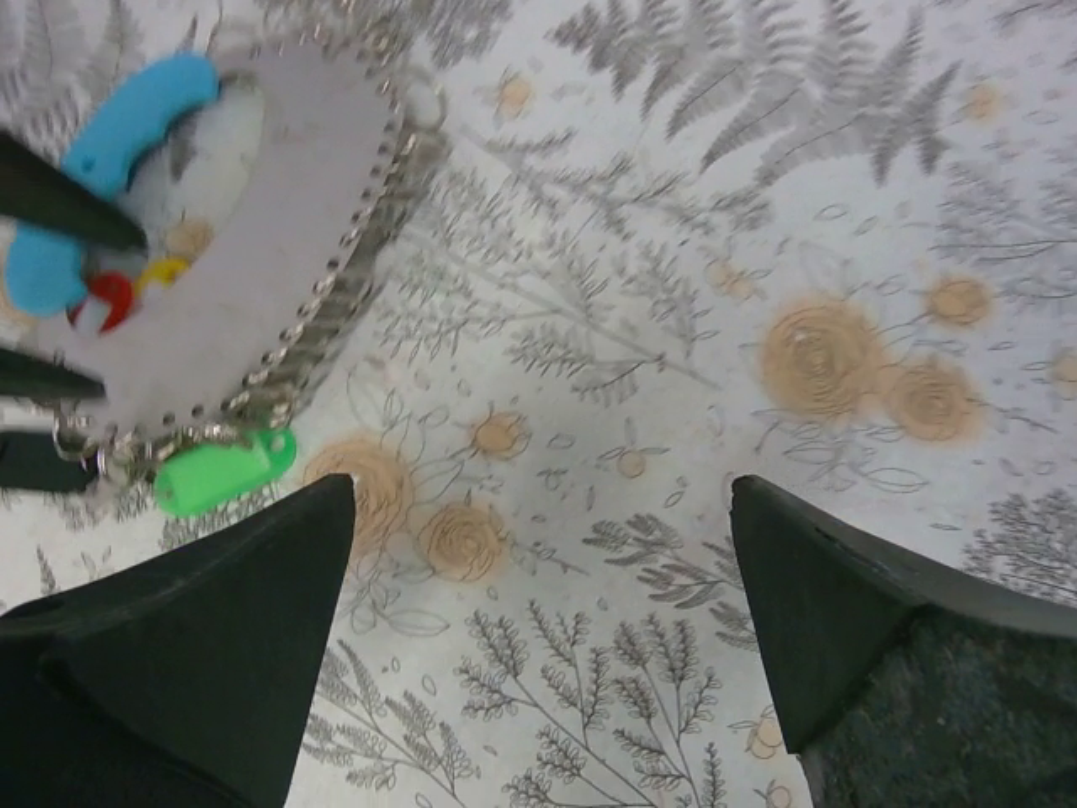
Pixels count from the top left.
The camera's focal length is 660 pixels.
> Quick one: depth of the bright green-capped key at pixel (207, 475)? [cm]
22 cm
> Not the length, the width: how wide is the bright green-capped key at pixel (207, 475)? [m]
0.02 m
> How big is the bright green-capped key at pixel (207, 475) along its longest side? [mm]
49 mm
